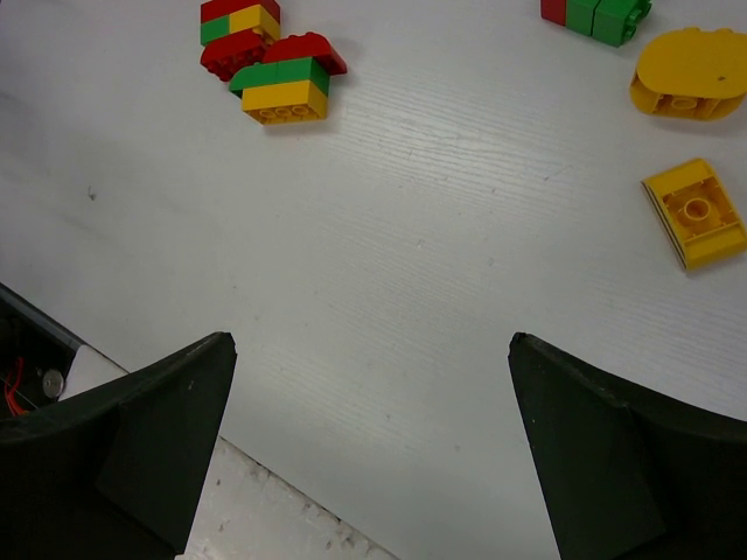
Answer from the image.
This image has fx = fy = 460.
Question: Moving from the yellow brick seen at x=294, y=102 to the yellow lego seen at x=696, y=210, does the horizontal pixel coordinate increase?
Answer: yes

Question: Would nudging the yellow brick seen at x=294, y=102 a little to the right in the camera's view make the gap between the yellow brick seen at x=294, y=102 and the gripper larger or smaller?
Answer: smaller

Question: Is the yellow lego seen at x=696, y=210 less or more of a hazard to an arm working on the right side of the view than to one on the left?
Answer: more

Question: Picture a shutter sliding up over the image from the bottom. Which gets covered first: the yellow brick seen at x=294, y=102 or the yellow lego seen at x=696, y=210?
Answer: the yellow lego

